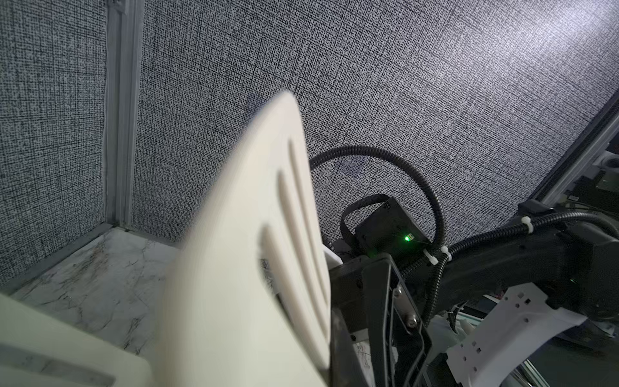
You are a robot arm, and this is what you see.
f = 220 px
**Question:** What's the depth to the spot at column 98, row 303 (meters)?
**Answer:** 0.373 meters

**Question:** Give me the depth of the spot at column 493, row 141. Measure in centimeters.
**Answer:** 51.9 centimeters

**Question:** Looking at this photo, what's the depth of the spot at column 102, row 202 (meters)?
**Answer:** 0.506 meters

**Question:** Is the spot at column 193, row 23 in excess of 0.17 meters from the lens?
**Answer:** yep

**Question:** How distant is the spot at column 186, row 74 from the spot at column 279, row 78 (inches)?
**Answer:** 7.6 inches

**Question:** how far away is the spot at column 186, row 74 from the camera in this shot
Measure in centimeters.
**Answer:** 44.5 centimeters

